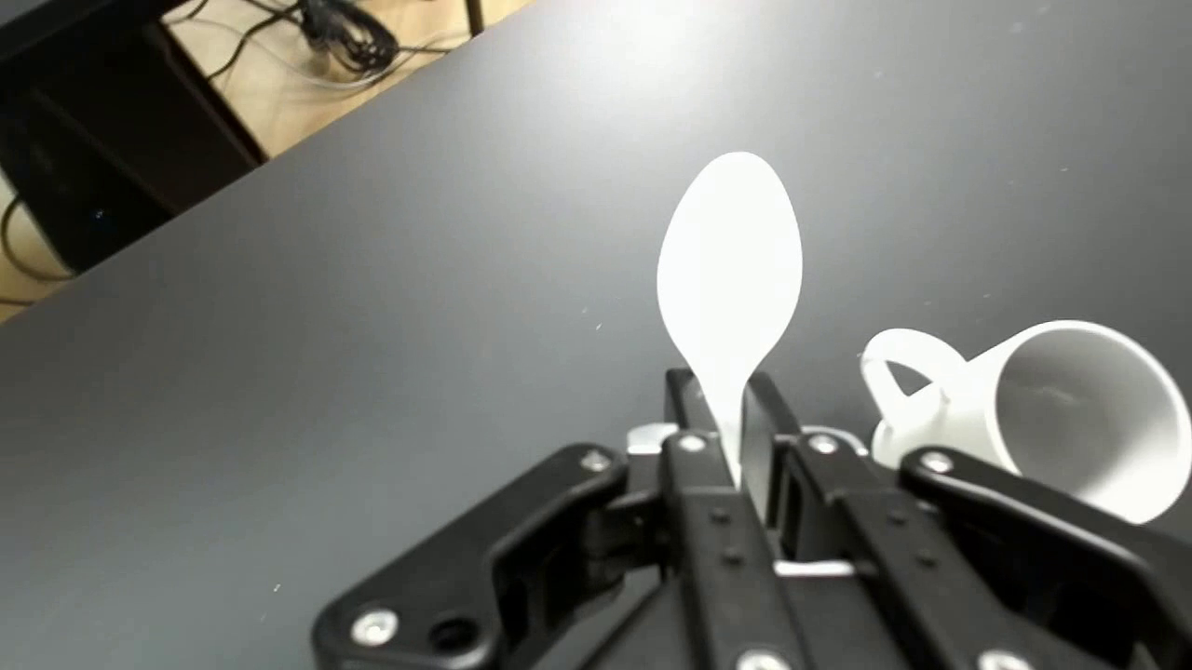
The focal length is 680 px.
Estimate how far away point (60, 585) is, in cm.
35.8
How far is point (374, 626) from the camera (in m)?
0.08
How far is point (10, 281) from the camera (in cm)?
135.8
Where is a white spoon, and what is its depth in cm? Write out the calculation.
Location: (730, 257)
Opposite edges: (658, 291), (784, 331)
Size in the image = √((784 − 658)² + (331 − 291)²) = 132 px
Actual size ≈ 3.2 cm
Depth = focal length × actual size / size in the image = 680 × 3.2 / 132 = 16.5 cm
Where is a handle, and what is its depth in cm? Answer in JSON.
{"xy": [908, 347], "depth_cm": 31.4}
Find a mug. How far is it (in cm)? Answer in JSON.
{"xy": [1062, 406], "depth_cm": 32.7}
